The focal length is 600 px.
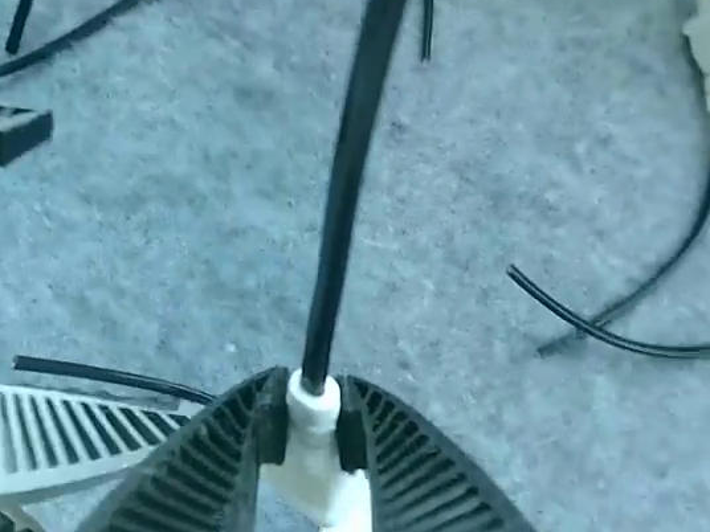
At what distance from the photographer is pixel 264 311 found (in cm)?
23.5

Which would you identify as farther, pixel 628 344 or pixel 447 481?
pixel 628 344

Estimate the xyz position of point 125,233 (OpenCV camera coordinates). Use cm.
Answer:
(-9.5, -1.3, 24.7)

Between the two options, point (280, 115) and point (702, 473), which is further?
point (280, 115)

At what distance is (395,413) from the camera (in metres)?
0.115

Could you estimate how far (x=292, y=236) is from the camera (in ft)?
0.788

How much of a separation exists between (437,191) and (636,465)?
124 mm

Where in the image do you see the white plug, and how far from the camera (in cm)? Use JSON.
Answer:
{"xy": [314, 469], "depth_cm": 12.8}

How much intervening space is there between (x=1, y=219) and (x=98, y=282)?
0.053 m

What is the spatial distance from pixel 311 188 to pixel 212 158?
0.044m

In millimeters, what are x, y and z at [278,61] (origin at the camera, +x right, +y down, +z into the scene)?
(-32, -87, 255)

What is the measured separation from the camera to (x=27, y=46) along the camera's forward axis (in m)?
0.269

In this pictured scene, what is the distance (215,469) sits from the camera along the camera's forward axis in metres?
0.095

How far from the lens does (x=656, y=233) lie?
0.228 meters

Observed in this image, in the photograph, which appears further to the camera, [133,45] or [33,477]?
[133,45]

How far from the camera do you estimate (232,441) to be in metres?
0.104

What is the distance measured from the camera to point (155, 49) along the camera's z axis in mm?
262

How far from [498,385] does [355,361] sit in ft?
0.178
